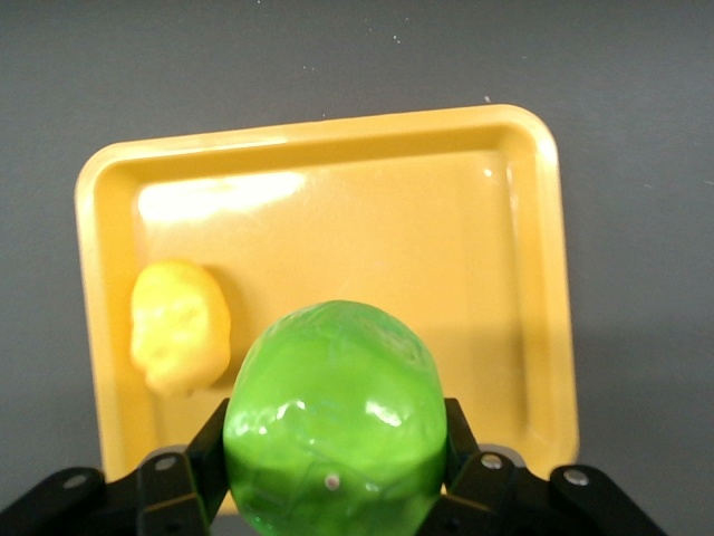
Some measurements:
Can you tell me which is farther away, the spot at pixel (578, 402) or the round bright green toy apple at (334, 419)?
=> The spot at pixel (578, 402) is the more distant one.
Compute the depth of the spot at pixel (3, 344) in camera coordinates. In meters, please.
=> It's about 0.330m away.
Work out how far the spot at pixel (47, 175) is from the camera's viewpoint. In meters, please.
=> That's 0.326m.
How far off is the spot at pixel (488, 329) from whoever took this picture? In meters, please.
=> Estimated at 0.316m.
